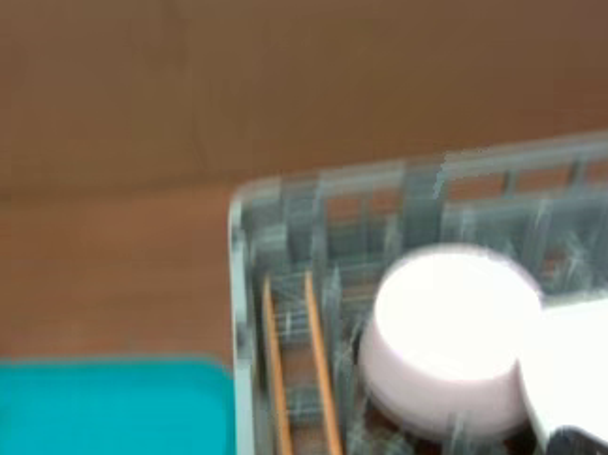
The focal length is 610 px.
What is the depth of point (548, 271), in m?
0.456
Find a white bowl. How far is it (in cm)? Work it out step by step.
Location: (454, 318)
Edges: (434, 436), (463, 244)
Size in pixels = √((463 − 434)² + (436 − 244)²) = 194 px
Actual size ≈ 12.0 cm
Depth = focal length × actual size / size in pixels = 610 × 12.0 / 194 = 37.7 cm
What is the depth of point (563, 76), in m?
0.554
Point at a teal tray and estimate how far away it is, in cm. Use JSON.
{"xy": [95, 442], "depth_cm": 43.1}
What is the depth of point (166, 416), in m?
0.439
